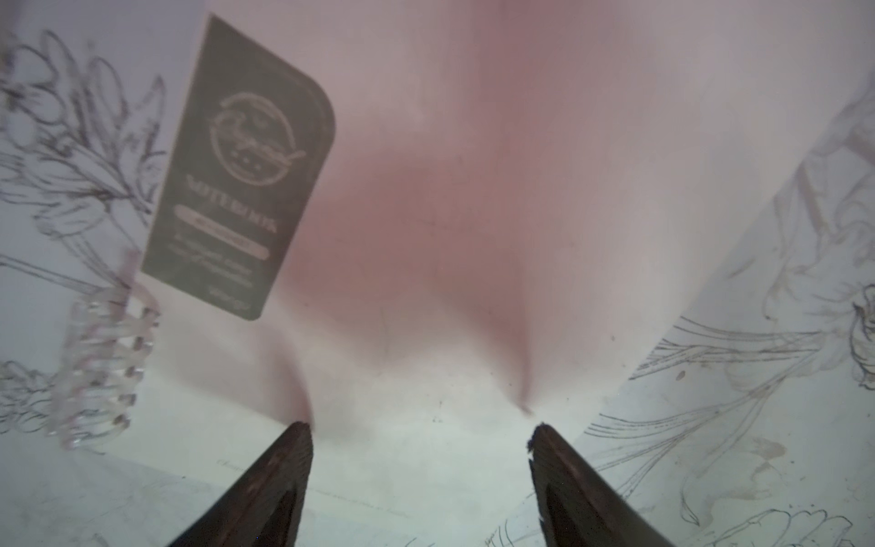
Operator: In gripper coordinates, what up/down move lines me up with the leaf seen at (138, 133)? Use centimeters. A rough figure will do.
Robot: In gripper coordinates, the vertical correction needed to align with the leaf seen at (138, 133) is 8 cm up.
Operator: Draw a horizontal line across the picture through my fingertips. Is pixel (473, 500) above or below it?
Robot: In the picture, pixel (473, 500) is below the fingertips.
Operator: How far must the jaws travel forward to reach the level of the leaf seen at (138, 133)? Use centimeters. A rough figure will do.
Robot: I'd say 2 cm.
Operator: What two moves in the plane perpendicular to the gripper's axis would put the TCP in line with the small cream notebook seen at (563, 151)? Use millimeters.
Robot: Move 37 mm to the right and 77 mm up.
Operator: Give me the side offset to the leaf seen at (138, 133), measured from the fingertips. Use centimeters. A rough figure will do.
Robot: I'd say 7 cm to the left.
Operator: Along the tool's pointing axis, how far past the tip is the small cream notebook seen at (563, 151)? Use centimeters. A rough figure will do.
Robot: Still 2 cm.
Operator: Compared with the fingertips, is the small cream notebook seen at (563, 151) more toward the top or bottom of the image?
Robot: The small cream notebook seen at (563, 151) is closer to the top edge than the fingertips.
